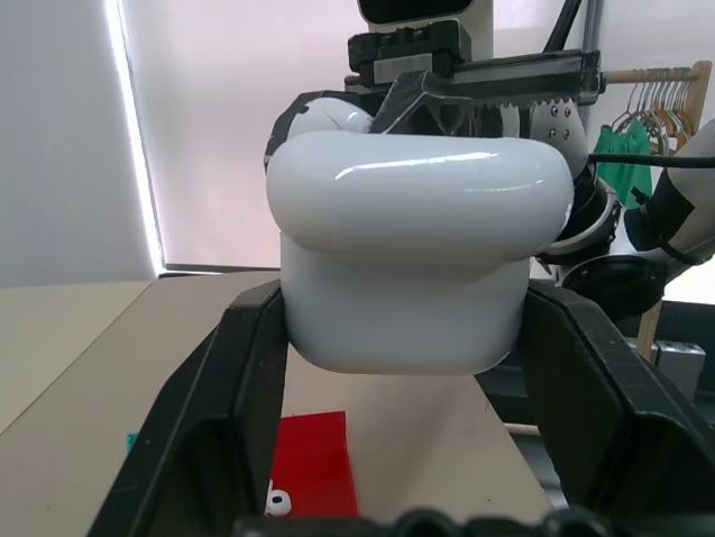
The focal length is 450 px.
**Please tell me the depth of the spot at [342, 284] as seen from the camera. Give it in inches. Format: JSON**
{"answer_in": 3.4}

**Does the camera see the spot at [504, 240] at a greater distance than the spot at [423, 428]? Format: JSON**
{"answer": false}

**Could you figure out which of the spot at [610, 366] and the spot at [449, 401] is farther away? Format: JSON**
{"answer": "spot at [449, 401]"}

**Tell me the distance from the viewpoint to the spot at [528, 205]. Give it in inches. Format: JSON**
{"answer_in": 2.7}

**What depth would a depth sensor at the camera report for the spot at [414, 458]? Give it in inches. Format: JSON**
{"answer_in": 11.2}

